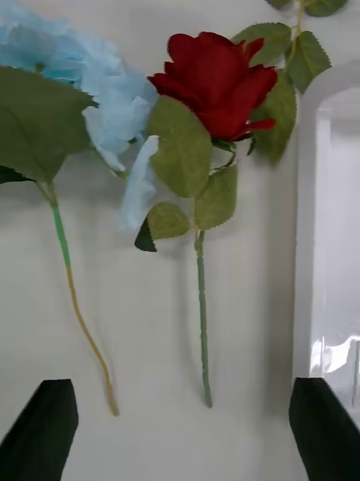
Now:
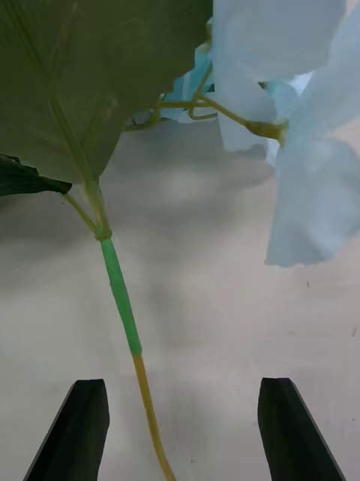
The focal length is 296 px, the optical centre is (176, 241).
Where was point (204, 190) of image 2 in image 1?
[114, 182]
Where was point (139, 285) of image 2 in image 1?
[74, 229]
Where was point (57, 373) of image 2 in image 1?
[27, 270]
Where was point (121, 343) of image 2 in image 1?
[62, 258]
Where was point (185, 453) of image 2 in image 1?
[92, 315]
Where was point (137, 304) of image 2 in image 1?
[72, 239]
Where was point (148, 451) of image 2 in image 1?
[73, 312]
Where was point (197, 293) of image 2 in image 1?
[105, 236]
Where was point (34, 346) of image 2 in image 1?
[15, 255]
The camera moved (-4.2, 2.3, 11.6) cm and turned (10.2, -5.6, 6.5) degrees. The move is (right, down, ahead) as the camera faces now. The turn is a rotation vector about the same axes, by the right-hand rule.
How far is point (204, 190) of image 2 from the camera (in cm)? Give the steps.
Match in image 1: (114, 182)
Lens distortion: small
Corrected for the turn = (114, 182) rotated by (-10.2, 5.6, -6.5) degrees = (141, 241)
Parallax in x = 141 - 204 = -63 px
Pixels from centre = 141 - 176 = -35 px
Depth = (focal length × move right - pixels from centre × move ahead) / parallax = (296 × (-4.2) - (-35) × 11.6) / (-63) = (-1243.2 - (-406)) / (-63) = -837.2 / (-63) = 13.3 cm
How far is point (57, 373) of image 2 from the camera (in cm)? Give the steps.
Match in image 1: (27, 270)
Lens distortion: small
Corrected for the turn = (27, 270) rotated by (-10.2, 5.6, -6.5) degrees = (64, 337)
Parallax in y = 337 - 373 = -36 px
Pixels from centre = 337 - 241 = 96 px
Depth = (focal length × move down - pixels from centre × move ahead) / parallax = (296 × 2.3 - 96 × 11.6) / (-36) = (680.8 - 1113.6) / (-36) = -432.8 / (-36) = 12.0 cm
